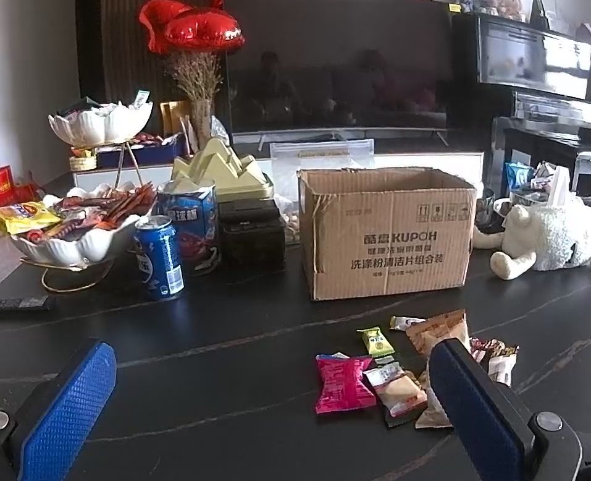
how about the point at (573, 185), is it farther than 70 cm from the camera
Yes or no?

Yes.

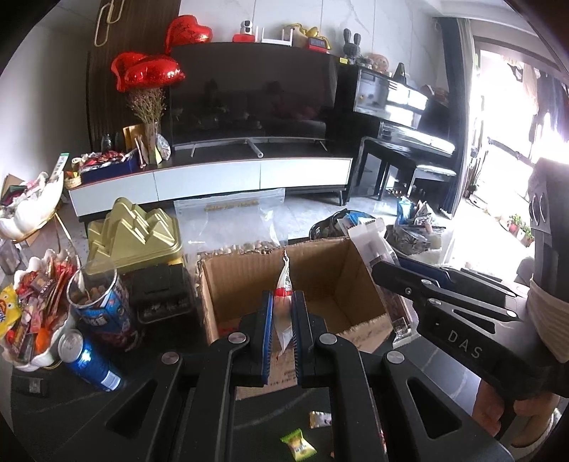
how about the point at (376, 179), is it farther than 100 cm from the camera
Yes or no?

Yes.

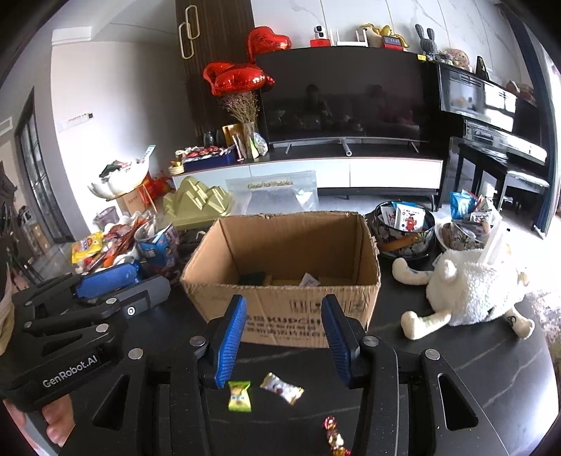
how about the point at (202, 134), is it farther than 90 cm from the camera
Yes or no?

Yes.

